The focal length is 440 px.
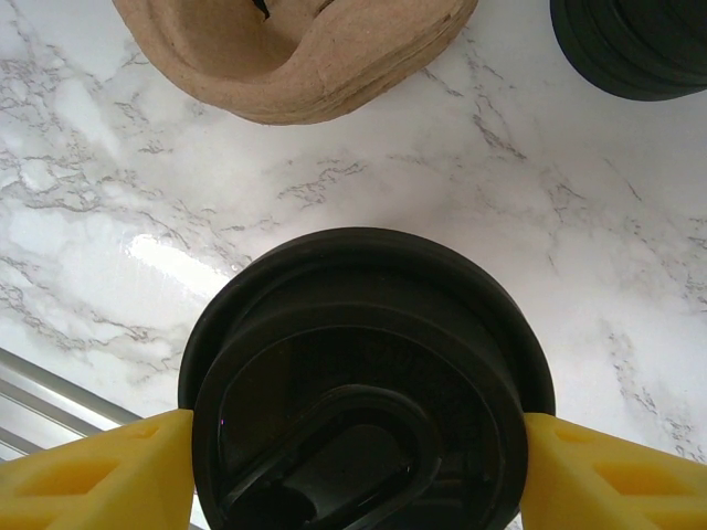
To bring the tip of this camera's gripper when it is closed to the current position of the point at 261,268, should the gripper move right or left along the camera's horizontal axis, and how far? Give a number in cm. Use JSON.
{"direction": "left", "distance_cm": 2.0}

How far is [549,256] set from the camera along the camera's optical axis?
20.0 cm

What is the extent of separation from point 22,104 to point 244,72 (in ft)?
0.526

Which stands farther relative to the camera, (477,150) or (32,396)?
(32,396)

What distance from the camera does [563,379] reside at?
0.210 m

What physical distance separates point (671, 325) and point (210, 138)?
9.14 inches

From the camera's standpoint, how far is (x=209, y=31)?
0.124 meters

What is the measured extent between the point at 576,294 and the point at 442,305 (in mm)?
146

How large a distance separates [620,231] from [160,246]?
0.715ft

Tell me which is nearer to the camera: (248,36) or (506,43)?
(248,36)

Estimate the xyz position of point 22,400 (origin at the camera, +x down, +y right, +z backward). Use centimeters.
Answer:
(7.5, -18.8, -24.5)

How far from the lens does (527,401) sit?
3.86 inches

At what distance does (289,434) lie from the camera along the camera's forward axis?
86 mm

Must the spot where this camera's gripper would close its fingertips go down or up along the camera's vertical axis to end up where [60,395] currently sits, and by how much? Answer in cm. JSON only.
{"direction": "down", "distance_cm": 3.5}

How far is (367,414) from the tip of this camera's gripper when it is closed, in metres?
0.012

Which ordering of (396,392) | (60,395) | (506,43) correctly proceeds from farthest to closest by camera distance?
1. (60,395)
2. (506,43)
3. (396,392)

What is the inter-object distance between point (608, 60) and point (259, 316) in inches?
6.40

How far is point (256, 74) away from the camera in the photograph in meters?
0.119

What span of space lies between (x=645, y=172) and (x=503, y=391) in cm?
16.2

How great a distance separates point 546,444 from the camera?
7.7cm

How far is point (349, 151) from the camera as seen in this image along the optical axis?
199mm

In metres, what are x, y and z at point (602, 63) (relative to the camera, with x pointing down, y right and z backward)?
(-0.079, 0.096, -0.166)

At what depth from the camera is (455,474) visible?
8.8 cm

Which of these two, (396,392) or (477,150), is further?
(477,150)

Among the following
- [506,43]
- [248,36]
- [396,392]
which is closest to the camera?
[396,392]

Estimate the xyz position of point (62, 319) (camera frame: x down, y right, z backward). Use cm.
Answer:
(2.7, -15.6, -23.1)

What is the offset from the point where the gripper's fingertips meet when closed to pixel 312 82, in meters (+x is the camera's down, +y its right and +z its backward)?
(-0.084, -0.011, -0.019)
